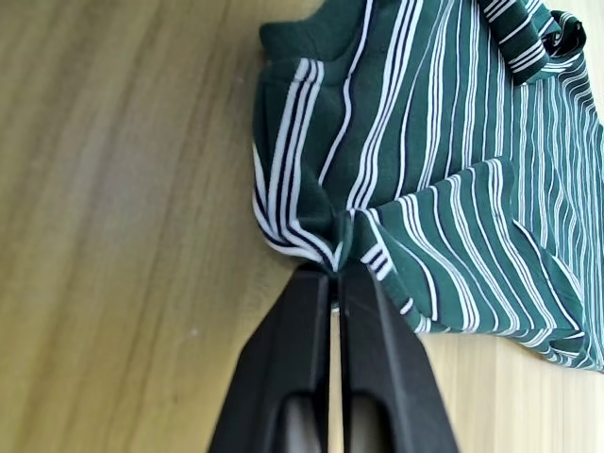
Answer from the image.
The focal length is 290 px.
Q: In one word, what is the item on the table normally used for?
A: Clothing
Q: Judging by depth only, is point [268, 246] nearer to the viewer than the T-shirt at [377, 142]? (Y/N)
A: Y.
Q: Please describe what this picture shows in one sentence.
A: The picture shows a black two-fingered gripper pinching a dark green fabric item with white and dark stripes on a light brown wooden surface.
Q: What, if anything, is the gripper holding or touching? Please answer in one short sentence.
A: The gripper is pinching the edge of a green striped fabric item.
